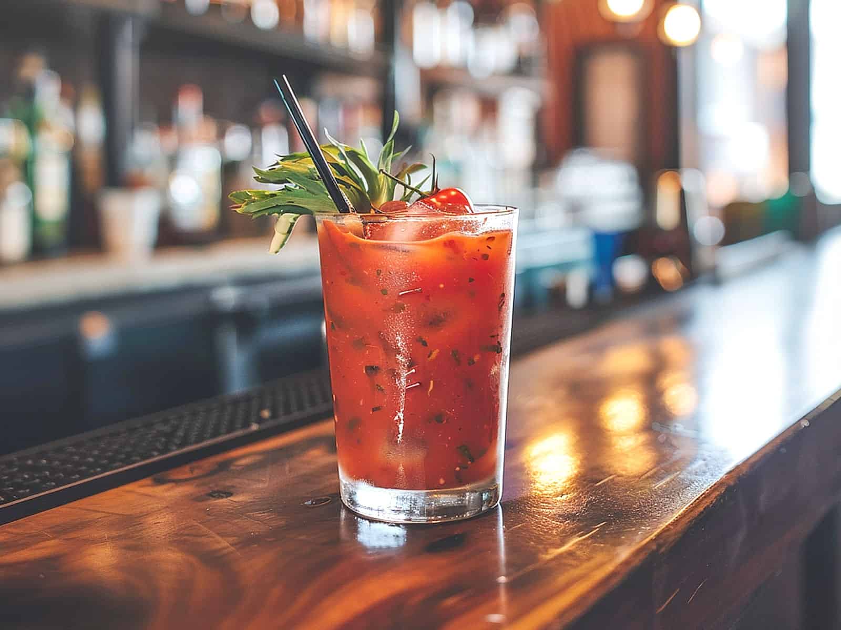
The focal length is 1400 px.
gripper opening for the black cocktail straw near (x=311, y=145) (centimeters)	0.5
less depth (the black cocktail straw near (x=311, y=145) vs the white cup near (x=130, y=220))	black cocktail straw
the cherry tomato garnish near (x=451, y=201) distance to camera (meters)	0.654
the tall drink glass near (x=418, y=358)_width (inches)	3.3
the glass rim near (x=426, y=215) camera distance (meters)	0.637
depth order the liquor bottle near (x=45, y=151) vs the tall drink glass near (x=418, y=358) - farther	liquor bottle
